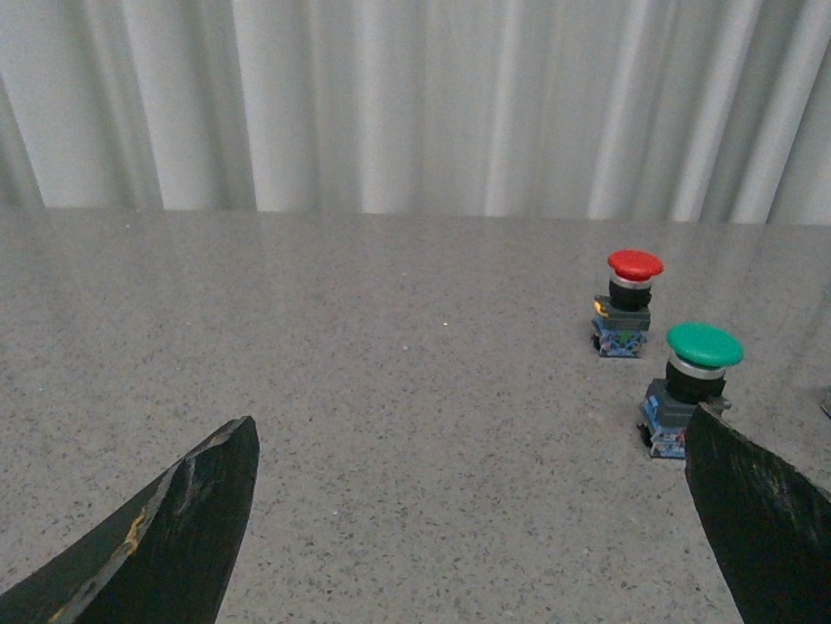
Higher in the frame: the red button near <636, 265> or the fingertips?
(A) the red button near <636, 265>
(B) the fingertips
A
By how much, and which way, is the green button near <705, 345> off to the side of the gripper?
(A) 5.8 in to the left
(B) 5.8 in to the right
B
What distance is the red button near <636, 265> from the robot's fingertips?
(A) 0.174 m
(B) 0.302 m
B
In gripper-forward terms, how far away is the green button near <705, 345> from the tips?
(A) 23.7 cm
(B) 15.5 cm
B
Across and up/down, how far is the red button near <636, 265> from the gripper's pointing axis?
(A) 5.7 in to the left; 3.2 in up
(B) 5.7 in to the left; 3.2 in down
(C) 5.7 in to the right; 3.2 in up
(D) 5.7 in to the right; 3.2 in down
D
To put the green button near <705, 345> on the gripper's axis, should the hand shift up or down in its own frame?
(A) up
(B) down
B
